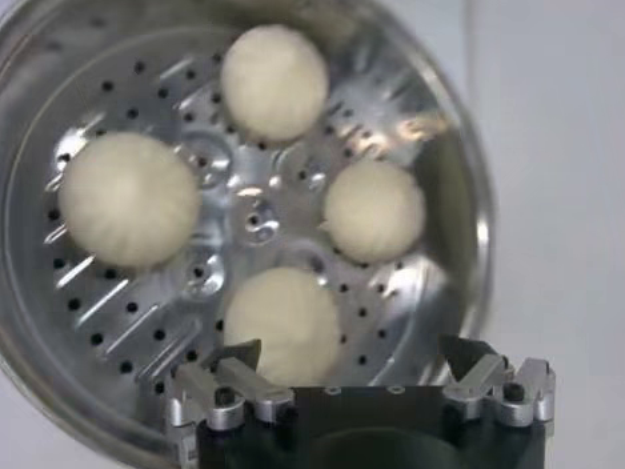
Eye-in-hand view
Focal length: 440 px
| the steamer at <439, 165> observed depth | 12.5 inches |
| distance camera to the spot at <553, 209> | 19.1 inches |
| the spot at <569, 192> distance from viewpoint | 18.7 inches |
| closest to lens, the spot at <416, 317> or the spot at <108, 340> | the spot at <108, 340> |
